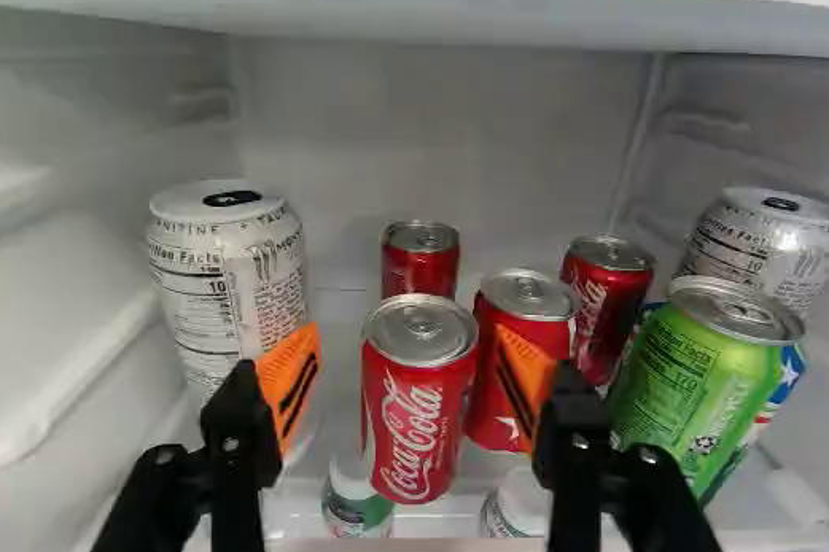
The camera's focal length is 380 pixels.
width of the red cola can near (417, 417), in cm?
about 4.9 cm
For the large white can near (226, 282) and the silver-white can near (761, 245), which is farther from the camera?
the silver-white can
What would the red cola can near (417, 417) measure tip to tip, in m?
about 0.110 m
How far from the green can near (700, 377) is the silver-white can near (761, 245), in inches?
about 3.2 in
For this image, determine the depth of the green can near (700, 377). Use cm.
about 16.3 cm
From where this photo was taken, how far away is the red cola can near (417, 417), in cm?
about 17.1 cm
